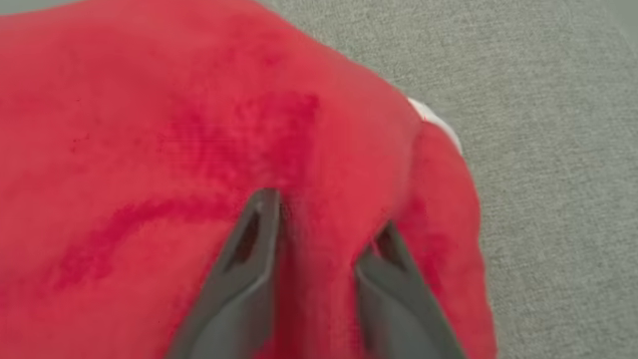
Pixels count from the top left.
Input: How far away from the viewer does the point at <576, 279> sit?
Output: around 14.8cm
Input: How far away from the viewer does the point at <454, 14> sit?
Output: around 18.9cm
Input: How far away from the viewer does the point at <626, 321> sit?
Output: around 14.4cm
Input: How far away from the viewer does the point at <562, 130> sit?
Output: around 17.1cm
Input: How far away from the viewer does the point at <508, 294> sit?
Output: around 14.5cm
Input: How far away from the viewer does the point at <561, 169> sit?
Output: around 16.5cm
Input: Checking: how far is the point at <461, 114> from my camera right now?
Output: around 17.1cm
